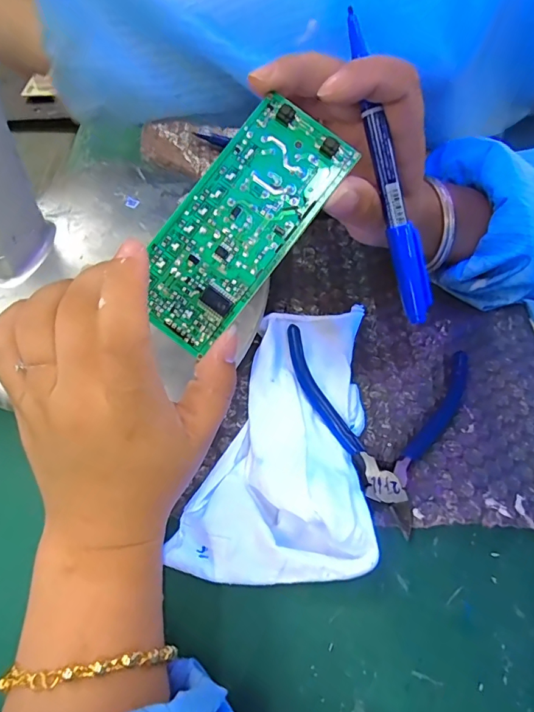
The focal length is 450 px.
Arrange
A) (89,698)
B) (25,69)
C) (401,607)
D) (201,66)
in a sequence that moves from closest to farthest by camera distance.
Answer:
1. (89,698)
2. (401,607)
3. (201,66)
4. (25,69)

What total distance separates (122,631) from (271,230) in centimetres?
16.3

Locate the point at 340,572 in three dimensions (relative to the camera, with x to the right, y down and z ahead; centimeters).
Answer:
(3.3, 9.9, 20.7)

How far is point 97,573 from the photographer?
0.17 m

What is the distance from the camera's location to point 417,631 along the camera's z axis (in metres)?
0.21

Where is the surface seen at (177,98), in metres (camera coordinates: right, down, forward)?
(-0.052, -0.148, 0.251)

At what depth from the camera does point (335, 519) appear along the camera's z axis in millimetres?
211

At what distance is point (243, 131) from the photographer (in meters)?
0.19

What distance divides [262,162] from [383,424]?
159 millimetres

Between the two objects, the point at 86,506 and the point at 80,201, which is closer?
the point at 86,506

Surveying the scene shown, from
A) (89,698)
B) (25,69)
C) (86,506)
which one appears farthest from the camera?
(25,69)

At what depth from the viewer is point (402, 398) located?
26.6 centimetres

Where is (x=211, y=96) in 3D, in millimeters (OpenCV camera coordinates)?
(-32, -149, 250)

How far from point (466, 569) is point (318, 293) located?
18.4cm

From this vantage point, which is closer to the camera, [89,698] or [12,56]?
[89,698]

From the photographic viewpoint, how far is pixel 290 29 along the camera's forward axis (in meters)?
0.23

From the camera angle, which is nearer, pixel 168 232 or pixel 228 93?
pixel 168 232

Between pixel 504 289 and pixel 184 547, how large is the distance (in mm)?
257

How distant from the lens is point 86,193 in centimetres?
27.7

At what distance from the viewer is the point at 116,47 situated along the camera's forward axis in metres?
0.23

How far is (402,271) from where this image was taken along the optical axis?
211 mm

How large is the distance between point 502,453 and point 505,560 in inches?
2.22

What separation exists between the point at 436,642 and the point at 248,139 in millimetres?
239
